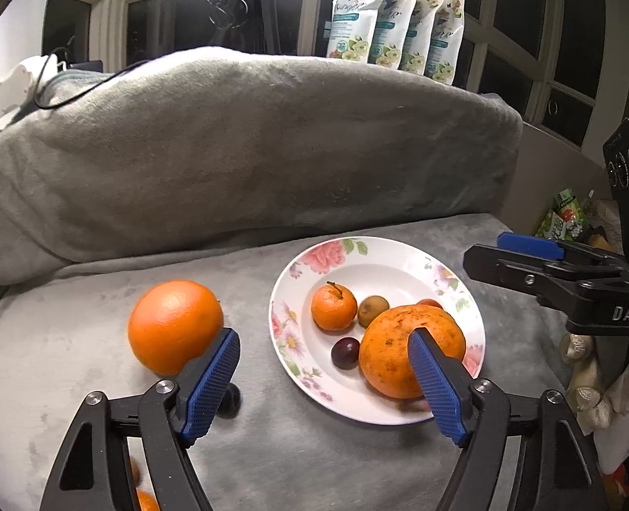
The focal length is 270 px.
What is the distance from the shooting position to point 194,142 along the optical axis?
19.9 cm

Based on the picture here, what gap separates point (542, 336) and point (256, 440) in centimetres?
30.1

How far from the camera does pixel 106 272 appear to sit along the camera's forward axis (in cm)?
24.3

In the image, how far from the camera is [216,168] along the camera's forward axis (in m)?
0.22

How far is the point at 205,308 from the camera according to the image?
172 millimetres

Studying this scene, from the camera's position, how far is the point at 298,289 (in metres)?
0.22

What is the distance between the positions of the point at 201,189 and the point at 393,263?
19.8 centimetres

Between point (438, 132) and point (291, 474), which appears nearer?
point (291, 474)

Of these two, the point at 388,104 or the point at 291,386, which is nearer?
the point at 291,386

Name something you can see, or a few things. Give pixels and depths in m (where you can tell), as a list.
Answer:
- grey blanket (66,363)
- flowered plate (373,253): 0.264 m
- dark plum (344,353): 0.186 m

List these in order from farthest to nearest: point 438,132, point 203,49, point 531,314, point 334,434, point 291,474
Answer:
point 438,132 > point 531,314 > point 203,49 > point 334,434 > point 291,474

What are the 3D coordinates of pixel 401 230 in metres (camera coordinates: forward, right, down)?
(0.339, 0.113, -0.033)

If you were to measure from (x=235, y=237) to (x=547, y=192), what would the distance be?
72.4 centimetres

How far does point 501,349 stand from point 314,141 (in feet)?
0.90

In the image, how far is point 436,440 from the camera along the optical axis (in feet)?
0.48

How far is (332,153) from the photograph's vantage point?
0.26 metres

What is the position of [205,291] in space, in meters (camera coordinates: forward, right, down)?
(0.183, -0.079, 0.026)

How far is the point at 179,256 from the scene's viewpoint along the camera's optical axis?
27.1 centimetres
